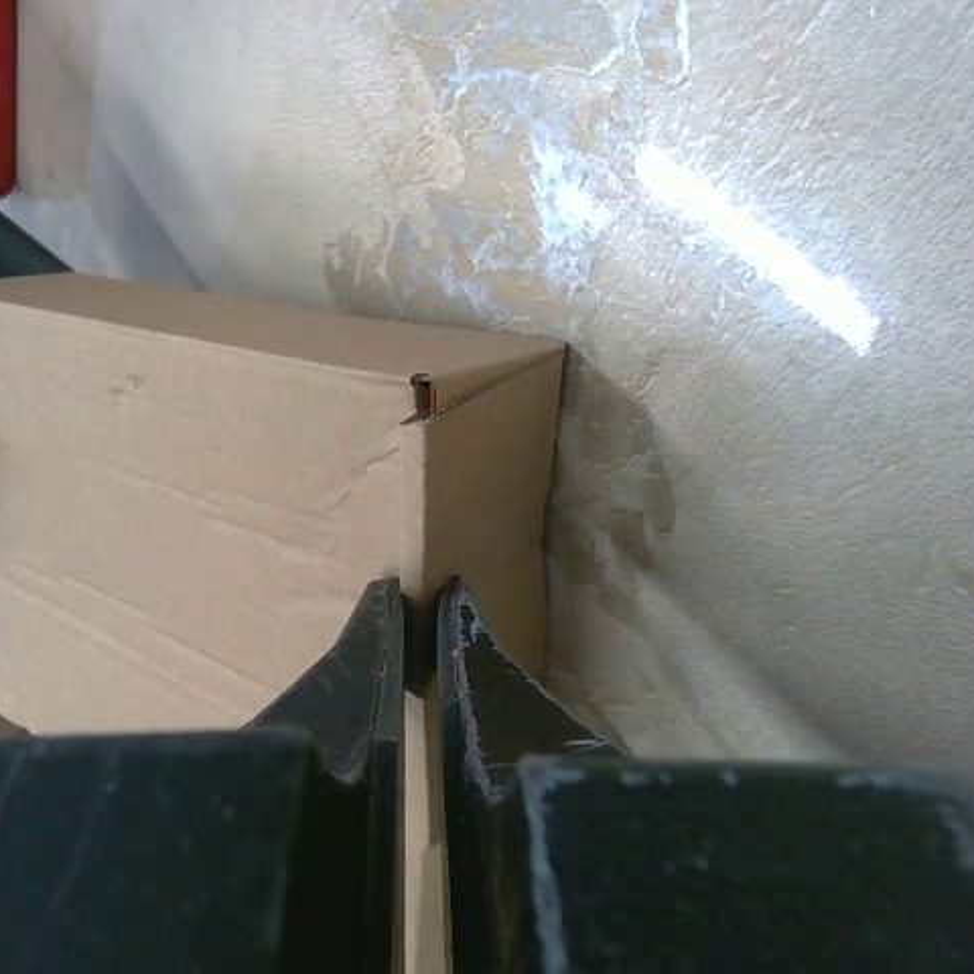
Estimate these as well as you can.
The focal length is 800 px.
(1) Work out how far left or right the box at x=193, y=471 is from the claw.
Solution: left 5.0 cm
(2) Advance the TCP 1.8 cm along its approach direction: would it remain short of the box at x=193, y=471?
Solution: yes
